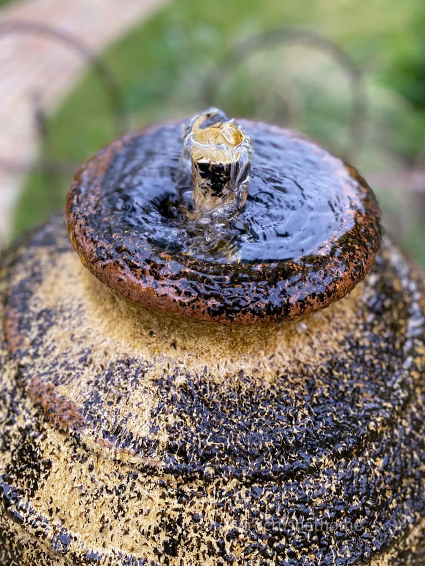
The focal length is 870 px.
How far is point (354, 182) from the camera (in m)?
0.532
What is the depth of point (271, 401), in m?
0.496
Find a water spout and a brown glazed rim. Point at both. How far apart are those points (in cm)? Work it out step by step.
Water spout: pixel (216, 164), depth: about 47.5 cm
Brown glazed rim: pixel (217, 278), depth: about 46.4 cm
Offset in the image plane: about 6.3 cm
Depth offset = 47.5 - 46.4 = 1.1 cm
Total distance = sqrt(offset in the image plane^2 + depth offset^2) = sqrt(6.3^2 + 1.1^2) = 6.4 cm
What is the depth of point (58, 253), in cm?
59.3
